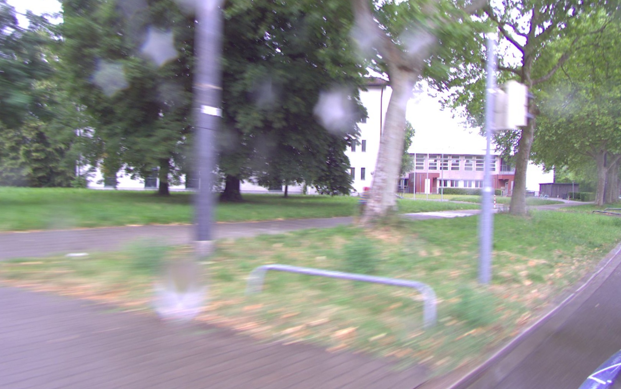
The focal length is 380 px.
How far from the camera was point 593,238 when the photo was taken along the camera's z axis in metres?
11.4

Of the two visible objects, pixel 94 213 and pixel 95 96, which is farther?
pixel 95 96

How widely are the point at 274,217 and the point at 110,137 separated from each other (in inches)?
325

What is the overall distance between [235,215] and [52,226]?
449 cm

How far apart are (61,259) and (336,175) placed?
13.8m

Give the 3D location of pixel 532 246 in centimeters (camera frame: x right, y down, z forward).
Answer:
(503, 113, 886)

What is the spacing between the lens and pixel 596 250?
9480 mm

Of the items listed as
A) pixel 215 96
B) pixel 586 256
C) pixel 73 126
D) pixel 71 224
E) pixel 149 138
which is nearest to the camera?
pixel 215 96

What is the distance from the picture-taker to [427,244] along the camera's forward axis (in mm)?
7949

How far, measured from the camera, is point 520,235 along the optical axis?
1025 cm

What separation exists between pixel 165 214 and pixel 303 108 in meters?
5.95

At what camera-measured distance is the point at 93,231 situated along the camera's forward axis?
24.9ft

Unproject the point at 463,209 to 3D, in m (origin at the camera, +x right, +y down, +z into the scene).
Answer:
(8.38, 0.78, 21.32)

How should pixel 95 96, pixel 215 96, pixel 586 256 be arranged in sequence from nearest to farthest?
pixel 215 96 < pixel 586 256 < pixel 95 96

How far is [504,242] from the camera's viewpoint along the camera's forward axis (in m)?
9.09

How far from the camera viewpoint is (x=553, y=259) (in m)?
7.67

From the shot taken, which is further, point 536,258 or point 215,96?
point 536,258

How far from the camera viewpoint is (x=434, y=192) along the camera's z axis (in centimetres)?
7249

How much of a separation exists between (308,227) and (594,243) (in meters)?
8.06

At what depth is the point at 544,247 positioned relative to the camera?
8.81 m

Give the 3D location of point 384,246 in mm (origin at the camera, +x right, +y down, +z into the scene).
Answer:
(1422, 958, 7392)

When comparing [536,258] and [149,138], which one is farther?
[149,138]

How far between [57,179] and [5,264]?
38509mm
